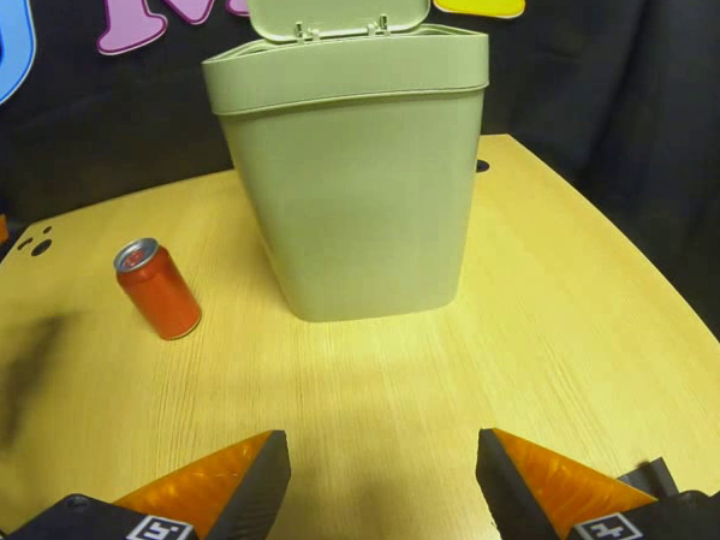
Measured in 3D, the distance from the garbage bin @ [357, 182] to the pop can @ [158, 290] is 23 centimeters.
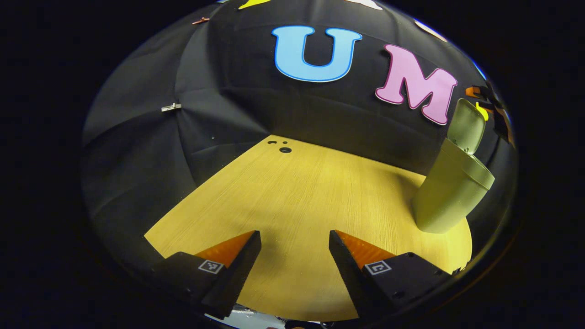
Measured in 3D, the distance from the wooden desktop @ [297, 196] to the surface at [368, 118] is 44 centimeters.
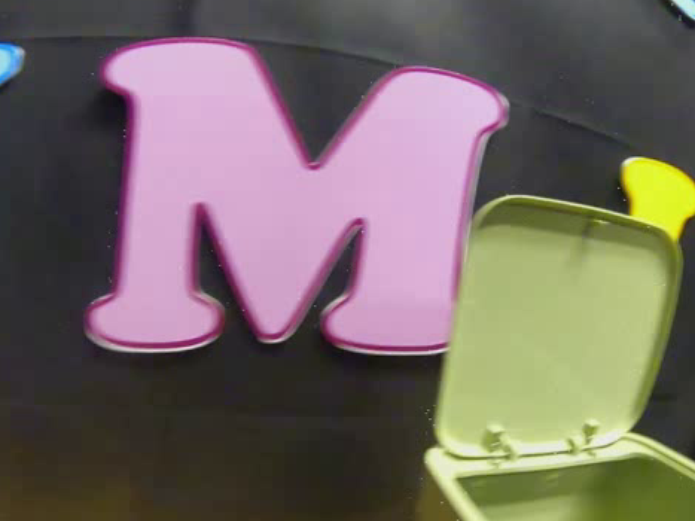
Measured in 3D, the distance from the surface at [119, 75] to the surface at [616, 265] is 42 centimeters.
